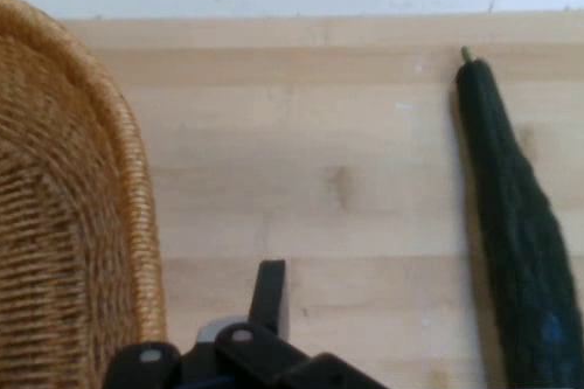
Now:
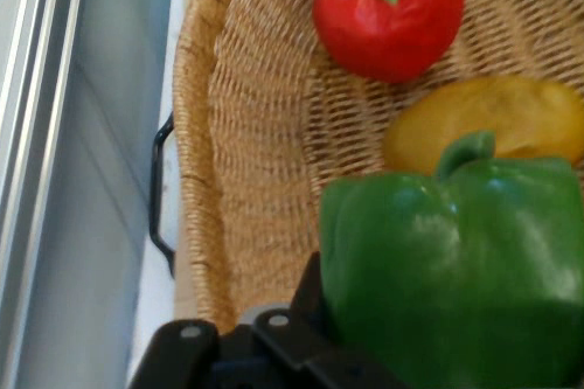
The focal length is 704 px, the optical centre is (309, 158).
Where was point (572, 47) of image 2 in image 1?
[41, 259]
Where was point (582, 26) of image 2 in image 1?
[57, 237]
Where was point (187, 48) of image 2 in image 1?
out of view
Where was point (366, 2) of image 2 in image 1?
out of view
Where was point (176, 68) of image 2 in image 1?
out of view
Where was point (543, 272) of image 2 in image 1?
out of view
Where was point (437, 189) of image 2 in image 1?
out of view
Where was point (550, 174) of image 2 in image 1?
moved
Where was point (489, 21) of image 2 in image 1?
out of view
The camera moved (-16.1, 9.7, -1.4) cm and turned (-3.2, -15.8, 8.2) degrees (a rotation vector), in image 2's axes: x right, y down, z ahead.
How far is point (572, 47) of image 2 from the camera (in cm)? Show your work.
In image 1: (41, 259)
Lens distortion: small
With the camera's turn undone = (41, 259) rotated by (3.2, 15.8, -8.2) degrees = (260, 236)
Parallax in x = 260 - 572 = -312 px
Pixels from centre = 260 - 309 = -49 px
Depth = (focal length * move right - pixels from centre * move ahead) / parallax = (704 * (-16.1) - (-49) * (-1.4)) / (-312) = (-11334.4 - 68.6) / (-312) = -11403 / (-312) = 36.5 cm
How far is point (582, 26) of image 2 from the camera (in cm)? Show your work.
In image 1: (57, 237)
Lens distortion: small
With the camera's turn undone = (57, 237) rotated by (3.2, 15.8, -8.2) degrees = (271, 214)
Parallax in x = 271 - 582 = -311 px
Pixels from centre = 271 - 309 = -38 px
Depth = (focal length * move right - pixels from centre * move ahead) / parallax = (704 * (-16.1) - (-38) * (-1.4)) / (-311) = (-11334.4 - 53.2) / (-311) = -11387.6 / (-311) = 36.6 cm
